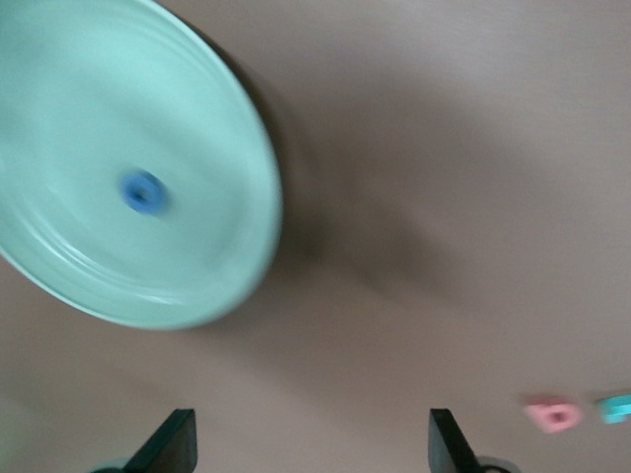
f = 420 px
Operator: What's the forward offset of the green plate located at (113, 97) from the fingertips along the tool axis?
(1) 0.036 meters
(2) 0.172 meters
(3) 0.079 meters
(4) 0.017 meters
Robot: (3)
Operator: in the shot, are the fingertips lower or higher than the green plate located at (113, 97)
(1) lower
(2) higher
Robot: (1)
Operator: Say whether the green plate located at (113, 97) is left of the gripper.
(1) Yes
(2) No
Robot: (1)
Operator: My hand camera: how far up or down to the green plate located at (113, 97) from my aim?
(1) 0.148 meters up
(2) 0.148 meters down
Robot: (1)
